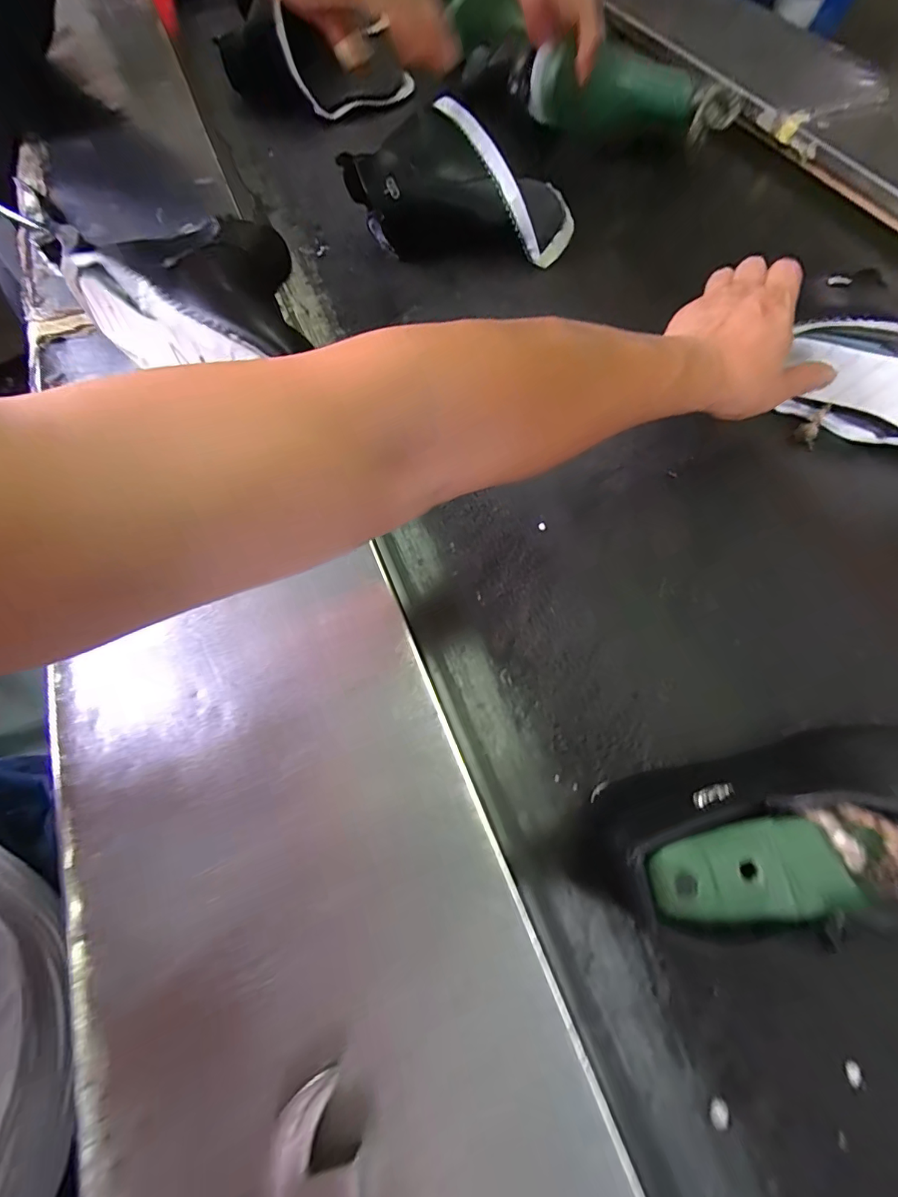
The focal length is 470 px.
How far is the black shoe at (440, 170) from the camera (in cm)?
51.4
